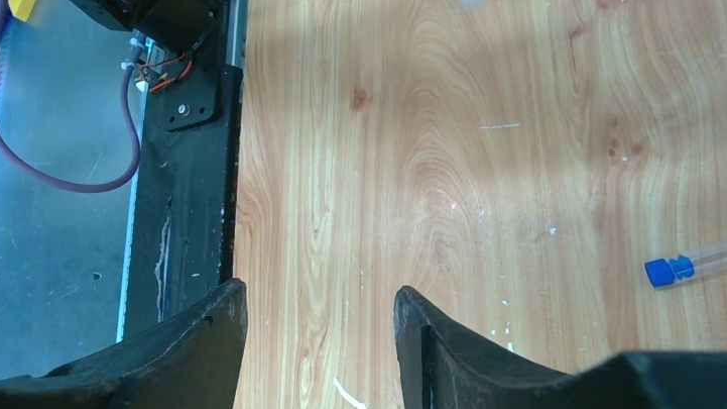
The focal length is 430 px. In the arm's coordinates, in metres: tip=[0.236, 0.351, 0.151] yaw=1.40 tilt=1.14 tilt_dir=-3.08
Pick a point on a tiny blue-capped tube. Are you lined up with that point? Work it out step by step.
Tiny blue-capped tube: pixel (678, 269)
Where the gripper would land if it went straight down: (430, 308)
Gap right in the picture ≈ 0.124 m
Gap up in the picture ≈ 0.014 m
Picture right, in the arm's axes = (cos(yaw), sin(yaw)) = (cos(1.40), sin(1.40)) = (0.170, 0.985)
Picture up, in the arm's axes = (-sin(yaw), cos(yaw)) = (-0.985, 0.170)
Move = gap right × picture right + gap up × picture up = 0.124 × (0.170, 0.985) + 0.014 × (-0.985, 0.170) = (0.007, 0.125) m
Goal = tip + move = (0.236, 0.351) + (0.007, 0.125) = (0.243, 0.476) m
Length of the move = √(0.007² + 0.125²) = 0.125 m
Lined up (within 0.02 m)? 0.125 ≥ 0.02, so no
